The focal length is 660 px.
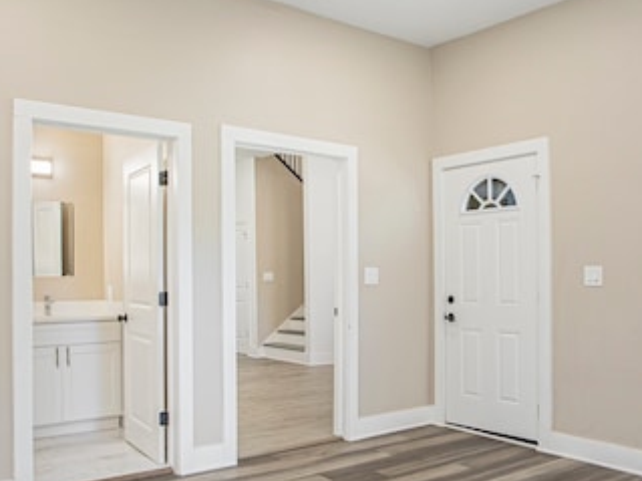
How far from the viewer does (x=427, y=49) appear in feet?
18.2

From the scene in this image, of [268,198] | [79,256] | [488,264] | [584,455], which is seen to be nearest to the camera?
[584,455]

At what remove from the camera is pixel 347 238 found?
5015mm

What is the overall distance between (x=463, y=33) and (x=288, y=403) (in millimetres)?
3716

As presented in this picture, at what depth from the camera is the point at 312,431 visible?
17.0 ft

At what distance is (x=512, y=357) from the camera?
475 cm

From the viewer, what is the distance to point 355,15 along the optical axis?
16.0 ft

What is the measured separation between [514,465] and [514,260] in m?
1.48

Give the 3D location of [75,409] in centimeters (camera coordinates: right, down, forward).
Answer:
(-184, 129, 510)

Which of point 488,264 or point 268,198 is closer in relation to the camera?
point 488,264

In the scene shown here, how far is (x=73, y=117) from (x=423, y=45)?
289 centimetres

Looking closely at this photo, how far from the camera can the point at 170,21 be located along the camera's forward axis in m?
4.27

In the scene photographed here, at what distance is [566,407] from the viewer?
434 centimetres

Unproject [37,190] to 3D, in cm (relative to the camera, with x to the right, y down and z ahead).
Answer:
(-236, -40, 584)

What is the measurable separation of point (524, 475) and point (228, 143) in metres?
2.83

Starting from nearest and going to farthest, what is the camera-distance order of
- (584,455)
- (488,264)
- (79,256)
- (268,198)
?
(584,455) < (488,264) < (79,256) < (268,198)

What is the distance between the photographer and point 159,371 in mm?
4300

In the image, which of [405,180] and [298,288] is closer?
[405,180]

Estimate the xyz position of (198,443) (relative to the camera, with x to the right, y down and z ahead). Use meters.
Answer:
(-0.77, 1.29, 4.19)

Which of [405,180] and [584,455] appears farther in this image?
[405,180]

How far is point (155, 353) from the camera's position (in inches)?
172

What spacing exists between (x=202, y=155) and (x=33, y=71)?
3.39 ft

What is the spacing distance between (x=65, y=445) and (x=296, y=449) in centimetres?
168
